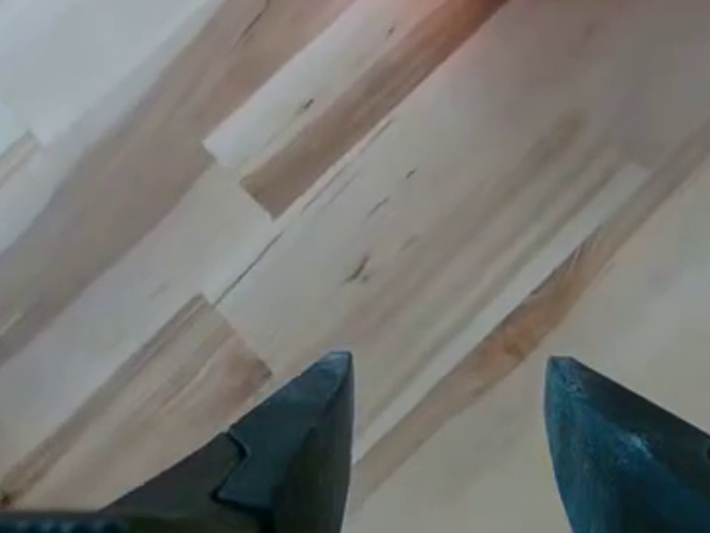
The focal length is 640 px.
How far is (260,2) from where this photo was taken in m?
0.264

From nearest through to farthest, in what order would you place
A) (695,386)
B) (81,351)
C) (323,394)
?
(323,394), (695,386), (81,351)

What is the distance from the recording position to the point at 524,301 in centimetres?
23.2

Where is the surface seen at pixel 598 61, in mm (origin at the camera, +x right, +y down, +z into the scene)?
(95, -79, 242)

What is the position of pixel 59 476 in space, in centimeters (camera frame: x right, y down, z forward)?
(-11.0, 7.9, 24.5)

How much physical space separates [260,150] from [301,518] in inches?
7.81

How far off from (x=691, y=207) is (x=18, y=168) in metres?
0.264

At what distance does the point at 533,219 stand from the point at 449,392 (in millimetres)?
72

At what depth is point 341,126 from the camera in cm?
25.1

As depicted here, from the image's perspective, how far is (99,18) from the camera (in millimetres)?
271

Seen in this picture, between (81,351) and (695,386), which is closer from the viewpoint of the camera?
(695,386)

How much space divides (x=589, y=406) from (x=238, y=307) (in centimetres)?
17.8

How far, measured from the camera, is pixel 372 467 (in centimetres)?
23.0

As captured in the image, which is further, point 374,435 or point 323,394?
point 374,435

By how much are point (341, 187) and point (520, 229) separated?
0.070 meters

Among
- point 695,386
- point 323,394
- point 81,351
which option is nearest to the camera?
point 323,394

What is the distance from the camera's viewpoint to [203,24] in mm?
265

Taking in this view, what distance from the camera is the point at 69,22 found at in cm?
27.3

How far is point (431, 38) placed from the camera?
0.827ft

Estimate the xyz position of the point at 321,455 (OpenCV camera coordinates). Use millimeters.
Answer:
(-4, 24, 80)

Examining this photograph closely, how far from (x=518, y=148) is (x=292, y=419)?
187mm

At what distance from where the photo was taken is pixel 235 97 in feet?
0.849
